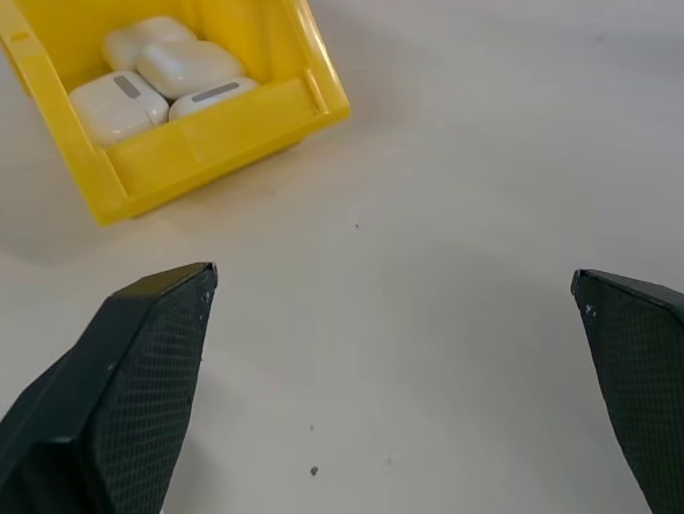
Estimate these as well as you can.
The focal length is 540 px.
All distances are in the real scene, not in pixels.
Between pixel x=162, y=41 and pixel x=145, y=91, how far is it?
40 mm.
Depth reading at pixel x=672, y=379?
70 mm.
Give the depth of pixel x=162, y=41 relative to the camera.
299 mm.
